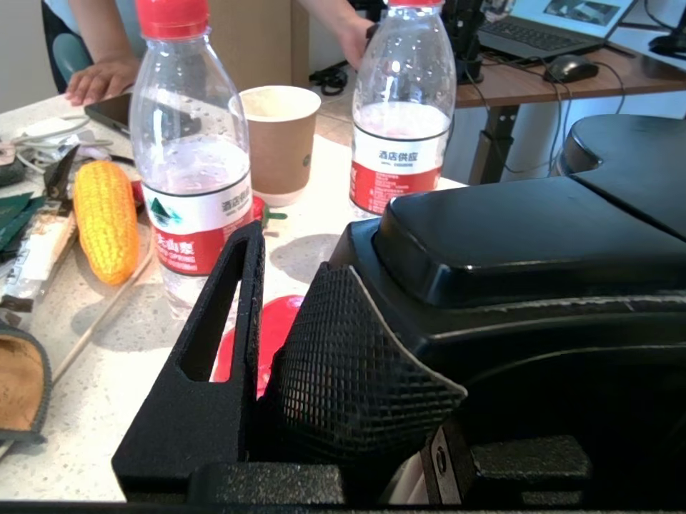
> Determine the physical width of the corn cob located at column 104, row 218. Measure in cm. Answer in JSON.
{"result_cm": 4.7}
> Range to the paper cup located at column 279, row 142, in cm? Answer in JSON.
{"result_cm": 39.7}
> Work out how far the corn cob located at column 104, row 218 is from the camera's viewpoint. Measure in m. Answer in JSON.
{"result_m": 0.361}
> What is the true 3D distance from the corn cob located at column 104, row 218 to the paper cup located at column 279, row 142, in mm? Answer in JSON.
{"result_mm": 155}
